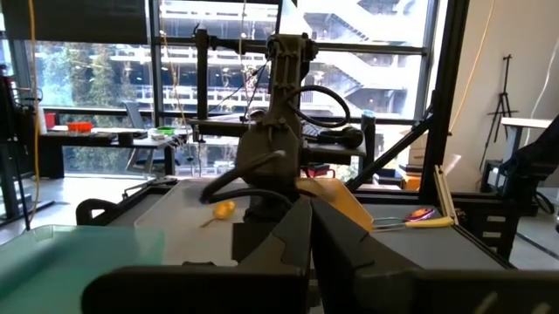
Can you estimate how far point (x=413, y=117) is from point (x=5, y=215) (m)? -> 4.17 m.
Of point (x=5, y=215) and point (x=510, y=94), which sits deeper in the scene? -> Point (x=510, y=94).
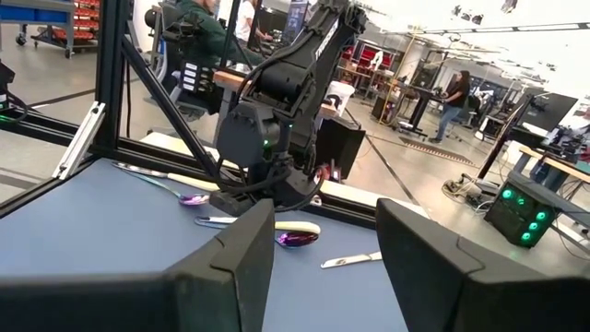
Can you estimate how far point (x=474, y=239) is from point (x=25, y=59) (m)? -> 5.38 m.
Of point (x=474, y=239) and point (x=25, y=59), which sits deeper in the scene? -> Point (x=25, y=59).
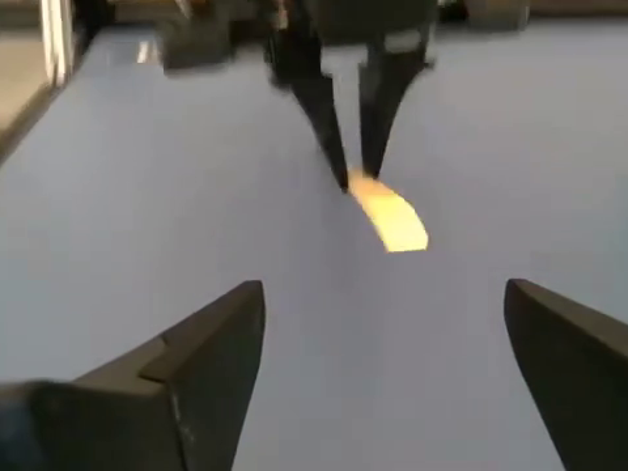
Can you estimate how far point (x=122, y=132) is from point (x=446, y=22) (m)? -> 0.38 m.
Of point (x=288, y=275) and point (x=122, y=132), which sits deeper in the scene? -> Point (x=122, y=132).
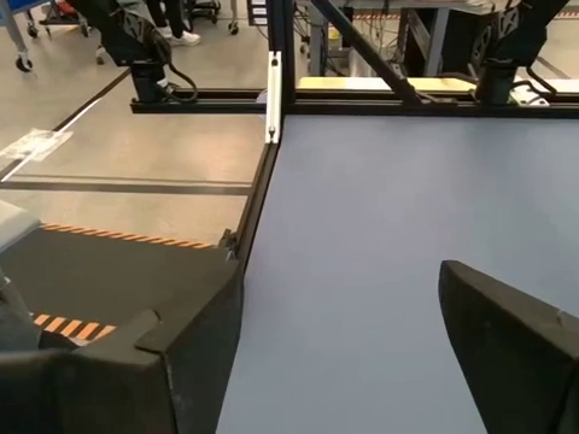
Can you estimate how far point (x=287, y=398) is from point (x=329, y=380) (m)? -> 0.04 m.
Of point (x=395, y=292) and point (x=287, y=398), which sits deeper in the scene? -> Point (x=395, y=292).
